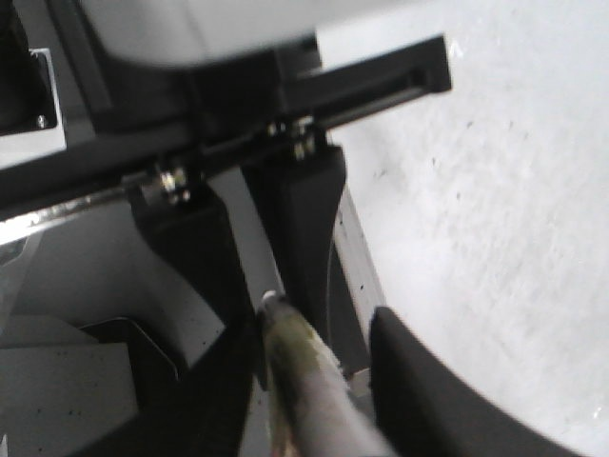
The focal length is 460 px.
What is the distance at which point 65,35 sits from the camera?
0.12 metres

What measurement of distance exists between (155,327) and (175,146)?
1148 mm

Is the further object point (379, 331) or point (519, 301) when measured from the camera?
point (519, 301)

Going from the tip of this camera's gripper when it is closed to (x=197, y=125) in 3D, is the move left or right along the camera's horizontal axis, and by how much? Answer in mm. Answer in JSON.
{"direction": "left", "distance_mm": 27}

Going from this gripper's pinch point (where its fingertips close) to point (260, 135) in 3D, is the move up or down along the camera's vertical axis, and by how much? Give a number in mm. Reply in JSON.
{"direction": "up", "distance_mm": 54}

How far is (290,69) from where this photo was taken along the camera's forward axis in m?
0.11

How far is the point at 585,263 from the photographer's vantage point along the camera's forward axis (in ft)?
0.72

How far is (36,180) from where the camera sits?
0.393 feet

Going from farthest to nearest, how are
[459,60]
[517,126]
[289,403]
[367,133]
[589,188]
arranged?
1. [367,133]
2. [459,60]
3. [517,126]
4. [589,188]
5. [289,403]

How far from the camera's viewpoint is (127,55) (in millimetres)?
68

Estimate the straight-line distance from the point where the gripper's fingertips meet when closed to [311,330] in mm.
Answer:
8

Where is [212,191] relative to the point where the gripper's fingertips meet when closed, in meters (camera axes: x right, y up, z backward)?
(-0.027, 0.039, -0.010)

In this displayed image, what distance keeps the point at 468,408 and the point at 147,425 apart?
0.05 meters

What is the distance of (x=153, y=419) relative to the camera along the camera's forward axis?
6.9 centimetres

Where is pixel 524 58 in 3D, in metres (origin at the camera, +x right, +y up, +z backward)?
(0.115, 0.085, -0.250)

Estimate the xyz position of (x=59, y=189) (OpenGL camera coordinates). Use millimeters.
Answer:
(-65, 7, -123)

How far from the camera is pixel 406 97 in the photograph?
15.0 cm

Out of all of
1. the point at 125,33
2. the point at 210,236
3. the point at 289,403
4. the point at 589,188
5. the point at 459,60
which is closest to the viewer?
the point at 125,33

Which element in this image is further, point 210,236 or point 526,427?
point 210,236

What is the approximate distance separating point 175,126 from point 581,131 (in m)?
0.20

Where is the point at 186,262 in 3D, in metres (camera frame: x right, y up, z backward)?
(-0.034, -0.012, -0.129)

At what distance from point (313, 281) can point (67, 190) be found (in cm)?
7.5

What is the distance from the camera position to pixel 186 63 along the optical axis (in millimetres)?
63

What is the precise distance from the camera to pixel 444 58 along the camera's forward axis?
15.3 cm

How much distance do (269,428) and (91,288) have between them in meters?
1.18

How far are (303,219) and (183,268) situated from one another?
0.121ft
